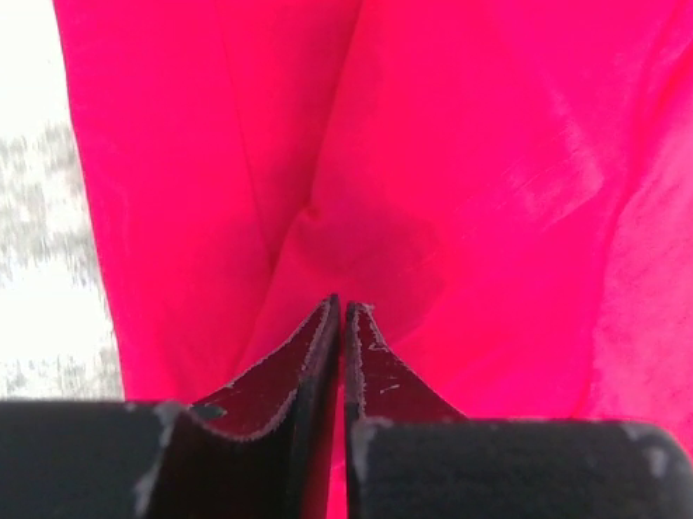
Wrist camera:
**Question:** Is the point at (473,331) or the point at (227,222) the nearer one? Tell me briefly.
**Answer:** I'd say the point at (227,222).

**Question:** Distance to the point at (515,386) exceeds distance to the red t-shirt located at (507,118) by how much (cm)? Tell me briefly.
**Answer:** Roughly 3.6 centimetres farther from the camera.

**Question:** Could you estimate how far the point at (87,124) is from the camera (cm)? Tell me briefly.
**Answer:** Roughly 14.2 centimetres from the viewpoint.

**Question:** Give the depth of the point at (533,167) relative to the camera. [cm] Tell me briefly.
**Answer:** Looks like 16.5 centimetres.

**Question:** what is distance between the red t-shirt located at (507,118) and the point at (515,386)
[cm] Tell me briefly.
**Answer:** Roughly 9.5 centimetres.

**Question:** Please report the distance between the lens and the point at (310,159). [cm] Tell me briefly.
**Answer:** Looks like 16.0 centimetres.

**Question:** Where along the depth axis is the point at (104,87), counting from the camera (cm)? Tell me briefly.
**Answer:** 14.0 centimetres or so.

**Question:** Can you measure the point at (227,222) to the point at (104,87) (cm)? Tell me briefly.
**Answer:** About 4.7 centimetres, straight-line.

